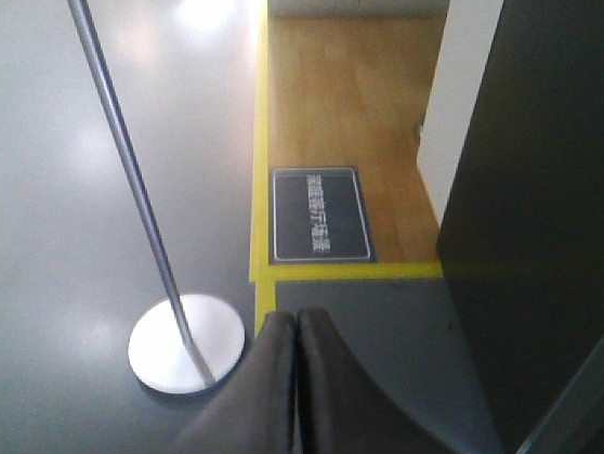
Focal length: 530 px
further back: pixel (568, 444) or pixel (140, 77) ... Pixel (140, 77).
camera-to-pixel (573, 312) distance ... 0.80 m.
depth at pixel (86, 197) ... 1.62 m.
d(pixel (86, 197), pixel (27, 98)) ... 0.69 m.
